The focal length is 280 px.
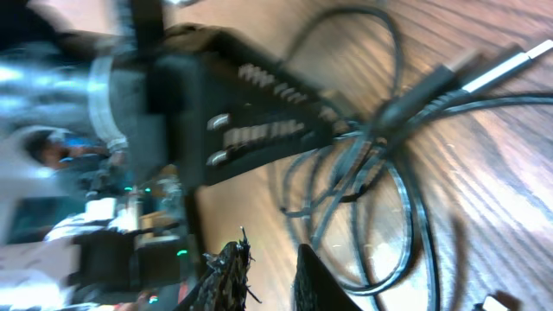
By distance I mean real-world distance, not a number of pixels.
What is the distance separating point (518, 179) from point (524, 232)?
0.02 m

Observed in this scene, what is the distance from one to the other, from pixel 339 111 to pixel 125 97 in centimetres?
12.7

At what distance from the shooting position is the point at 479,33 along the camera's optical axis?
0.12 meters

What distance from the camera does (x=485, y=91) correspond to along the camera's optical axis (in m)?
0.12

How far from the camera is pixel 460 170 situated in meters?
0.12

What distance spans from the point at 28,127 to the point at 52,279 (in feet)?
0.78

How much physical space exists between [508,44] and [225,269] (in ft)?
0.43

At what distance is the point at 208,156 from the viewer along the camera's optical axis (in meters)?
0.14

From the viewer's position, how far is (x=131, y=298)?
1.140 feet

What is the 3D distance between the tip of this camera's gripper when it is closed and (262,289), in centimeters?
19.8

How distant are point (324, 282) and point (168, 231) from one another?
0.40 meters

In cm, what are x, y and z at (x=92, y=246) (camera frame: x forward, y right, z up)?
(33.4, -21.8, -11.1)

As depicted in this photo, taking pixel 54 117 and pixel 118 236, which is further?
pixel 118 236

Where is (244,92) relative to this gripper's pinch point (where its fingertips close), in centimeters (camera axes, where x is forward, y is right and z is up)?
(3.0, -1.3, 6.2)

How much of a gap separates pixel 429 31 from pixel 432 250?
10.5cm

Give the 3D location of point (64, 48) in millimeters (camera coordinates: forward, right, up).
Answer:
(137, -103, 52)

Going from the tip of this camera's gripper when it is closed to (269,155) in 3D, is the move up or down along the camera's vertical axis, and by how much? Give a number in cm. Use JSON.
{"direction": "up", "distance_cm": 3.4}

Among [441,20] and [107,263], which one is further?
[107,263]

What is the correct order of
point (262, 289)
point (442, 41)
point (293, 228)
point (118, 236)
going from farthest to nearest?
point (118, 236)
point (262, 289)
point (293, 228)
point (442, 41)

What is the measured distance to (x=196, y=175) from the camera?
141mm

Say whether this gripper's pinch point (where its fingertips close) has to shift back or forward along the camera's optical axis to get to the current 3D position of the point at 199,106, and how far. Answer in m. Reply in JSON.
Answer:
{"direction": "forward", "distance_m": 0.028}

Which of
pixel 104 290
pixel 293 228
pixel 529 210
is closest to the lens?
pixel 529 210

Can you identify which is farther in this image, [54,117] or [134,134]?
[54,117]

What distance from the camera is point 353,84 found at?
177 mm

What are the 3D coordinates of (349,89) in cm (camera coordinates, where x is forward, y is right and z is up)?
(18.0, 4.9, 4.2)

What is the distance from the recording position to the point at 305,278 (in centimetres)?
7.3

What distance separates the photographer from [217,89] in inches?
4.76
